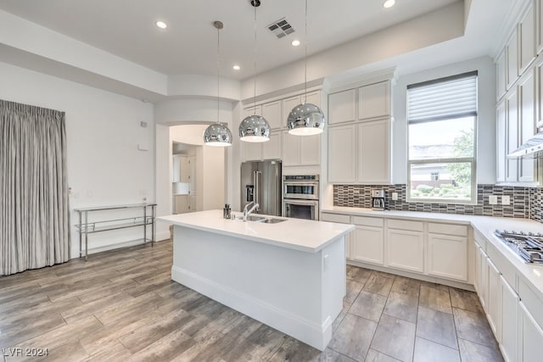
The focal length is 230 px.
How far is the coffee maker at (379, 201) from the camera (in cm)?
378.5
